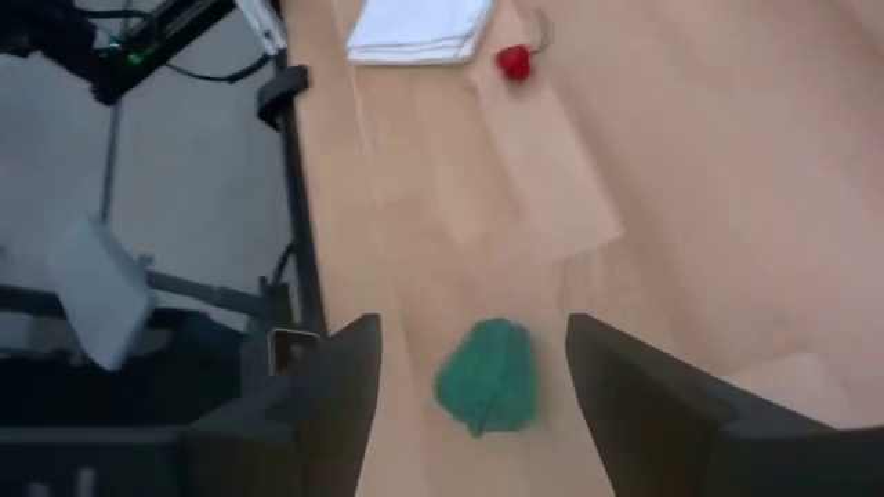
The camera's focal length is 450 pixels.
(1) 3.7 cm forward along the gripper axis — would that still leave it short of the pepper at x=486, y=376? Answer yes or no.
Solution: Yes.
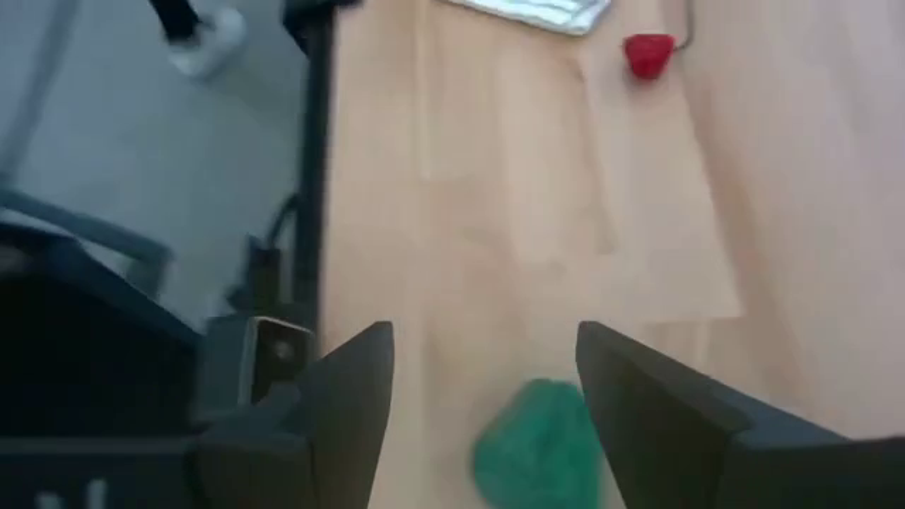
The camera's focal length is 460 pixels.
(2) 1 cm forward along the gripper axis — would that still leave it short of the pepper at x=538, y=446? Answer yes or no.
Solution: Yes.
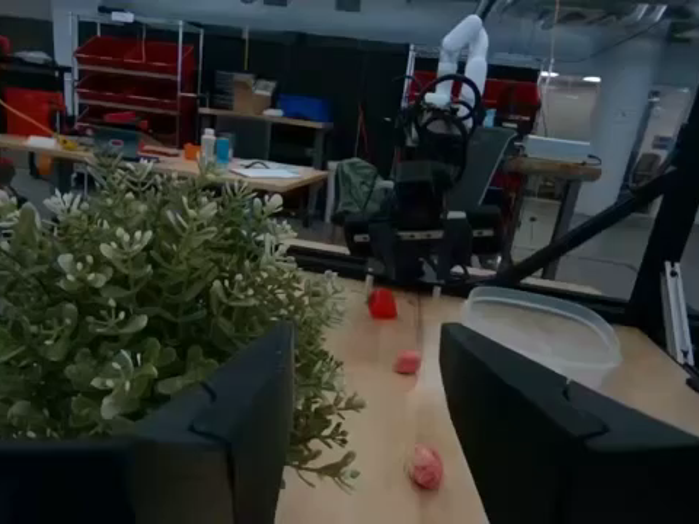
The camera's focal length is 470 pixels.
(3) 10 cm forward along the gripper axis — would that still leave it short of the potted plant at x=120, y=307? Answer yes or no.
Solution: No.
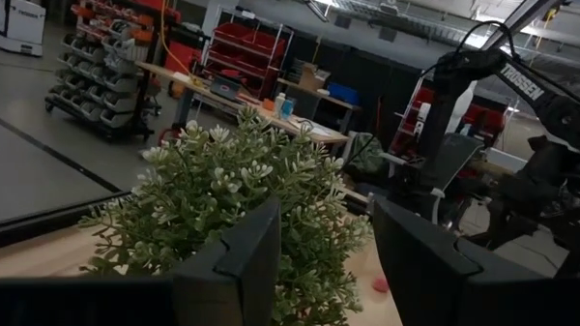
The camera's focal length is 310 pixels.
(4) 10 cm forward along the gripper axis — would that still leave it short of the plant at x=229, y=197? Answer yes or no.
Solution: No.
